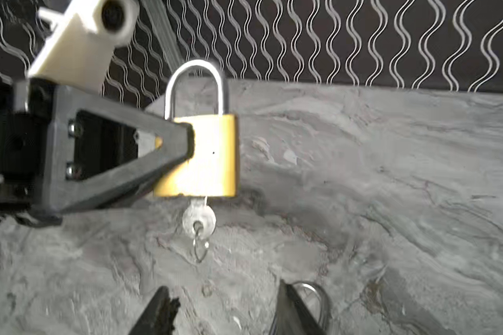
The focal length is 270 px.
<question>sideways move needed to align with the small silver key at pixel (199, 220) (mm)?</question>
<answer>Estimate: 11 mm left.</answer>
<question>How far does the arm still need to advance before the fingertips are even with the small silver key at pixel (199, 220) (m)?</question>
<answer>Around 0.047 m forward.</answer>
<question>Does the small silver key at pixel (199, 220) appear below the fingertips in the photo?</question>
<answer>No.</answer>
